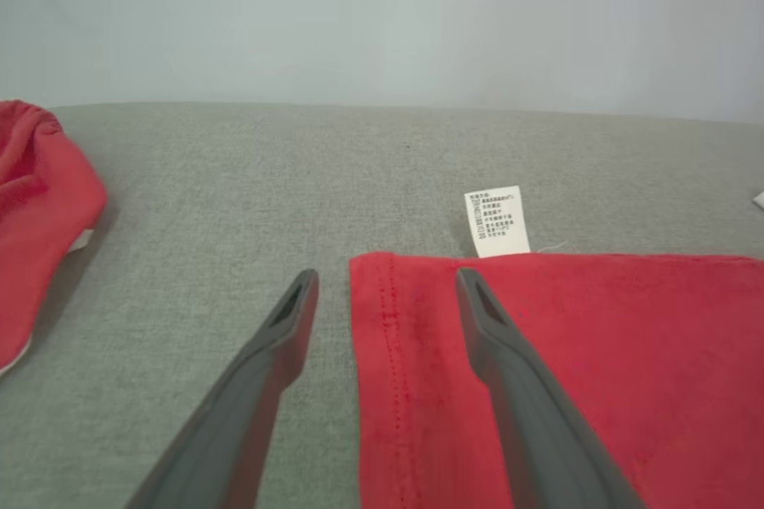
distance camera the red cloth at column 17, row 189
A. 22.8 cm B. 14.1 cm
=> B.
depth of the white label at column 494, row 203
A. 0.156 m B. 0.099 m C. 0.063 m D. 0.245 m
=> A.
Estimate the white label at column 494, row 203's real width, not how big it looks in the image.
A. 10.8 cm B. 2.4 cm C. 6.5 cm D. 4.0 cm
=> B.
